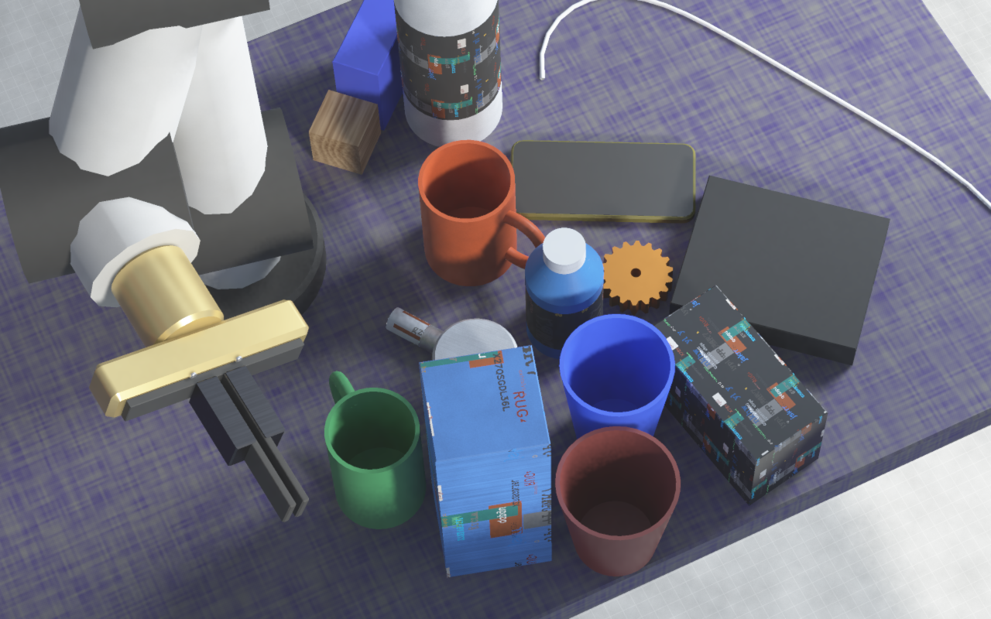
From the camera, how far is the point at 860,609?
9.012 ft

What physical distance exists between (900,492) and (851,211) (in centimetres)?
101.1

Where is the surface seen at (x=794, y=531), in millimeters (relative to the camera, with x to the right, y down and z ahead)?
(334, 248, 2793)

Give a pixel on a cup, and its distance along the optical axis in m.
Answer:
(616, 374), 1.788 m

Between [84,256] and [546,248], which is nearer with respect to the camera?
[84,256]

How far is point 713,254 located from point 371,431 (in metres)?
0.29

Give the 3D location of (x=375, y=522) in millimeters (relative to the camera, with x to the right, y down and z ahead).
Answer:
(-85, 150, 1764)

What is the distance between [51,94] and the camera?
10.161ft

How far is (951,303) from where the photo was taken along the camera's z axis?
185.0cm

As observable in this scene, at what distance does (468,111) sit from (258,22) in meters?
1.31

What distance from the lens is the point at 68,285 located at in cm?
187.5

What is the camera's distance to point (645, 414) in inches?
67.12

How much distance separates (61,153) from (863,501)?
4.672 feet

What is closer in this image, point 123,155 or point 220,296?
point 123,155

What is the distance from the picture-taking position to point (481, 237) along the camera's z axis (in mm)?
1806

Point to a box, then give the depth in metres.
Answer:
(371, 59), 1.874 metres

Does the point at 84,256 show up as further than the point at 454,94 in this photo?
No

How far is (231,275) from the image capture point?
181.3 centimetres

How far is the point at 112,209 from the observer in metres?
1.60
